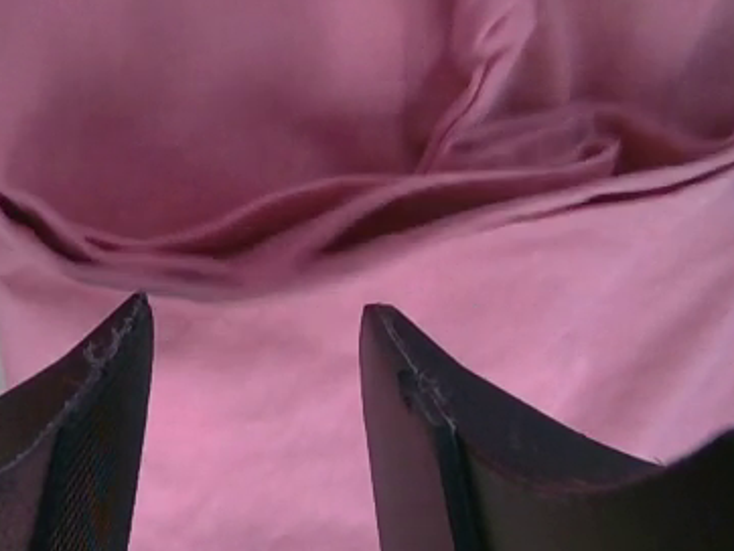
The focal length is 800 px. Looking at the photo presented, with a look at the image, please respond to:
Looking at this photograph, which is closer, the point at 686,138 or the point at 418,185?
the point at 418,185

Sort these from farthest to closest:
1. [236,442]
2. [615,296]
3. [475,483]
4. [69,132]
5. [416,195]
[615,296] → [236,442] → [416,195] → [69,132] → [475,483]

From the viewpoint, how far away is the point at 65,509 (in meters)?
0.08

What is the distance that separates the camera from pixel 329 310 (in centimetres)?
19.4

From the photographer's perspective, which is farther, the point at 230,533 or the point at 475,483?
the point at 230,533

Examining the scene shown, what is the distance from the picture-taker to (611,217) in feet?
0.67

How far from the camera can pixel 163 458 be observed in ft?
0.64

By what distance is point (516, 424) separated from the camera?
0.296 ft

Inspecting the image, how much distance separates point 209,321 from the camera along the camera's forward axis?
18.4 centimetres

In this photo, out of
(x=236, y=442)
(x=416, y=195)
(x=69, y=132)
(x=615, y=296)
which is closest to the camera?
(x=69, y=132)

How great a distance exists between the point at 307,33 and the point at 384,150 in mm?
33

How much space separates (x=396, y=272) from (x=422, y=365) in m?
0.09

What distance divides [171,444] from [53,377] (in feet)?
0.33

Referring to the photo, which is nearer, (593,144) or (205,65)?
(205,65)

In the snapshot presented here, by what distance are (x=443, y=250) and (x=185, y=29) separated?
0.259 ft

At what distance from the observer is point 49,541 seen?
73 millimetres

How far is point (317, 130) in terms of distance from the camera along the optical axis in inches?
7.04

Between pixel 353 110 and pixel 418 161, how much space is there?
0.02m

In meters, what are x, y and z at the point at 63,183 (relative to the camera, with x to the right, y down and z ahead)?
(-0.064, -0.019, 0.162)

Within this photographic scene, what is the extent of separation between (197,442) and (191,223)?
0.190ft

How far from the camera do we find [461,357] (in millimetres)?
212

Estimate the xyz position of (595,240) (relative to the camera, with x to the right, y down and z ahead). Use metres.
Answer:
(0.057, -0.009, 0.209)

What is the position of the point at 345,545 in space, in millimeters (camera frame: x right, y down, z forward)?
(-6, 75, 229)
